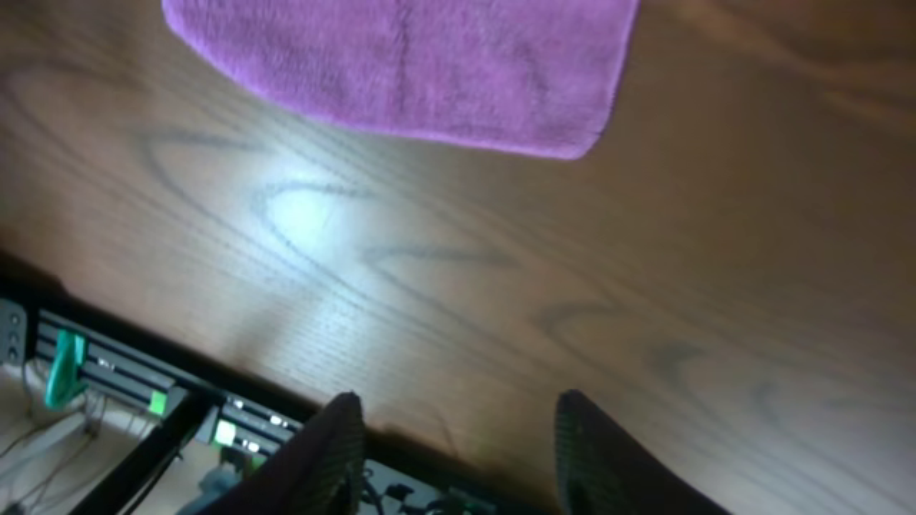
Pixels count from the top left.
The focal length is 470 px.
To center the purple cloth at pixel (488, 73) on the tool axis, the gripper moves 2.1 centimetres to the right and 5.4 centimetres up.
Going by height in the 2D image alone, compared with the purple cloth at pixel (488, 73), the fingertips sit lower.
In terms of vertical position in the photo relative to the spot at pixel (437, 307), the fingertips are further down.
